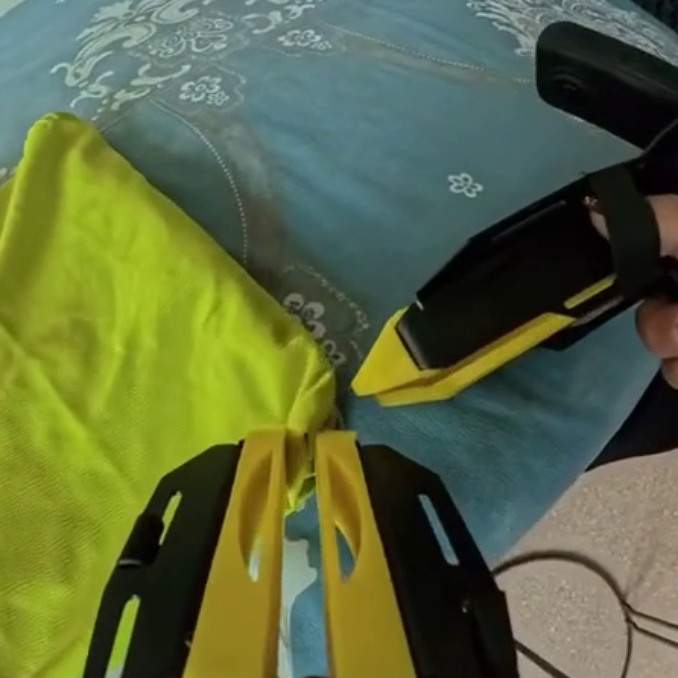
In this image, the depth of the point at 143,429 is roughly 8.6in.
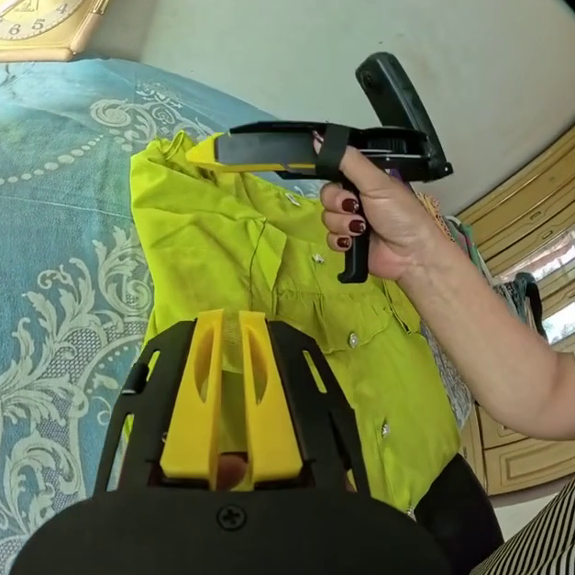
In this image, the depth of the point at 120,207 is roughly 9.5in.
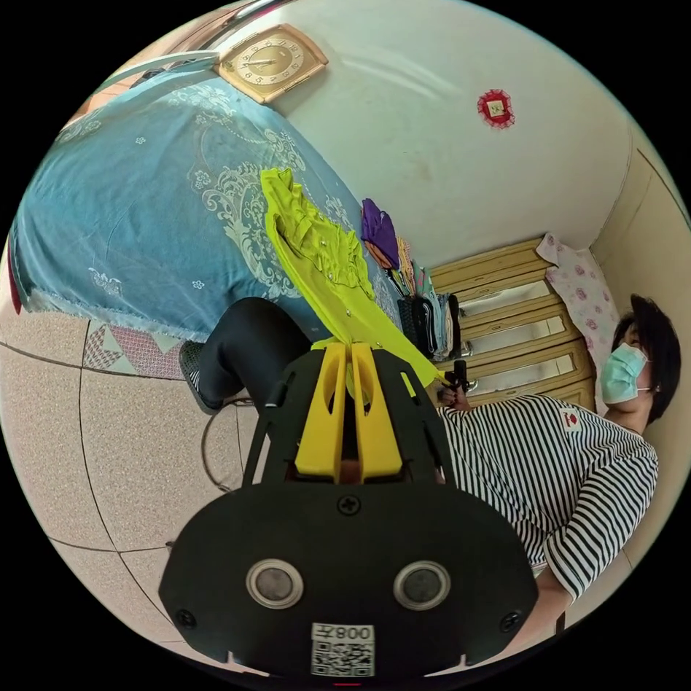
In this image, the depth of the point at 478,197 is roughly 47.7in.
